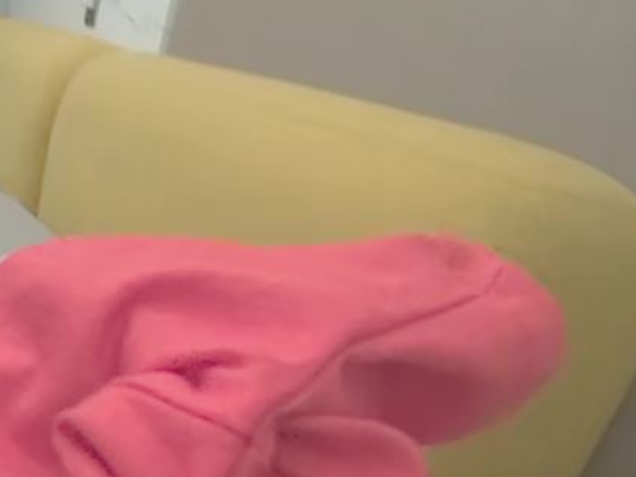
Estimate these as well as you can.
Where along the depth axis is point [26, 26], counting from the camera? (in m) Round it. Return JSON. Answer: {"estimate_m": 2.0}
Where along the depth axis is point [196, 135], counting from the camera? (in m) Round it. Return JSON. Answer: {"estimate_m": 1.1}
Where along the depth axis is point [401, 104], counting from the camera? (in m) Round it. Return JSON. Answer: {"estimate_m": 1.2}
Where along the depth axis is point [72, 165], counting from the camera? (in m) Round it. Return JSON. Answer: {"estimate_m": 1.4}
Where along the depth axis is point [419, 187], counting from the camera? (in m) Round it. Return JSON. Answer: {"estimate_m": 0.7}
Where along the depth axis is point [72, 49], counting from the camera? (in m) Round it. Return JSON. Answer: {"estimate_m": 1.6}
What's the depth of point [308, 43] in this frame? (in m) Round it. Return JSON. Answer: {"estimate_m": 1.4}
